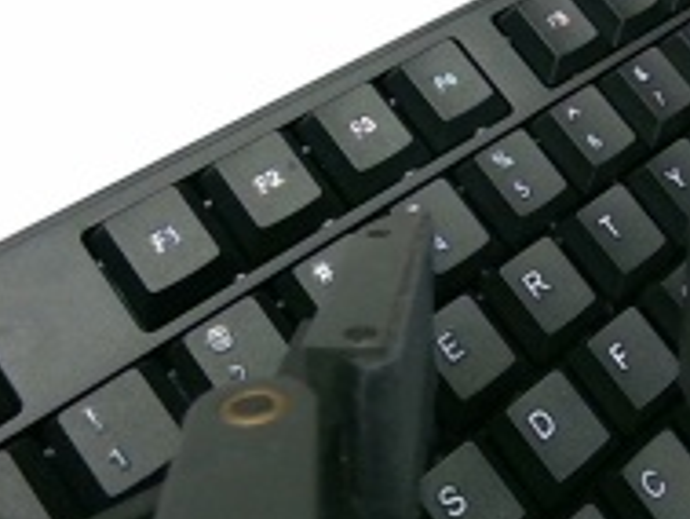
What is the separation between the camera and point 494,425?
0.414ft

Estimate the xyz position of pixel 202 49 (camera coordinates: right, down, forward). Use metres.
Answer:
(-0.028, -0.043, 0.169)

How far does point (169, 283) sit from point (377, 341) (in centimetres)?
6.0

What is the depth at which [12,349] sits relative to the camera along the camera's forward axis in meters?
0.126

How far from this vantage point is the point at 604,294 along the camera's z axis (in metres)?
0.137

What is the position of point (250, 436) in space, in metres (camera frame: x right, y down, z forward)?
(-0.007, 0.014, 0.067)

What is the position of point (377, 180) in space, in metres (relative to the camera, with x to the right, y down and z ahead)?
(0.006, -0.014, 0.138)

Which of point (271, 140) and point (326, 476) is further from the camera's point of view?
point (271, 140)

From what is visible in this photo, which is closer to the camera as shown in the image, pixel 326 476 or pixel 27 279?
pixel 326 476

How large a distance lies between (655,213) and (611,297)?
20mm

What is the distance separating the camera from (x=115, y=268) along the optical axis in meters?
0.131

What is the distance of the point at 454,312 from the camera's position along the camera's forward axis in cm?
13.0

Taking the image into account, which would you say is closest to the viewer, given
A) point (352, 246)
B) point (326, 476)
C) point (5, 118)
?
point (326, 476)

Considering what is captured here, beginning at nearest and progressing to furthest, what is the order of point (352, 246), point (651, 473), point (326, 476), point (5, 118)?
point (326, 476) < point (352, 246) < point (651, 473) < point (5, 118)

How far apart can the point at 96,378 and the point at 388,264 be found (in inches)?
2.25

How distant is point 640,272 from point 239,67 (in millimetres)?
91

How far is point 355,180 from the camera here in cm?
13.6

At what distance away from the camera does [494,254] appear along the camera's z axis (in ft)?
0.450

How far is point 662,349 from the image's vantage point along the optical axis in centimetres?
13.1

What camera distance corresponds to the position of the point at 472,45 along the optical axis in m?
0.152

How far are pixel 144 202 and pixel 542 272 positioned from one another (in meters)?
0.065

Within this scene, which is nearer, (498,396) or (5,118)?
(498,396)

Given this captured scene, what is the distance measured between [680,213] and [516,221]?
0.033m
